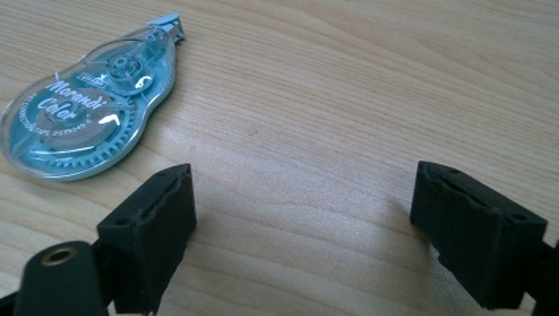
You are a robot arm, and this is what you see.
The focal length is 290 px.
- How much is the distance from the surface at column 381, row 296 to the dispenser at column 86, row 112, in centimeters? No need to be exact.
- 13cm
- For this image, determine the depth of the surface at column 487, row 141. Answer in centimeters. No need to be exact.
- 12cm
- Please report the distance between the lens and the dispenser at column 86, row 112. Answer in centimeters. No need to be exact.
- 11cm
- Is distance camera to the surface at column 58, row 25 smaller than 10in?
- yes
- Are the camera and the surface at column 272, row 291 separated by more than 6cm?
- yes
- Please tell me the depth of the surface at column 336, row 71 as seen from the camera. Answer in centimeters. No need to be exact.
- 14cm
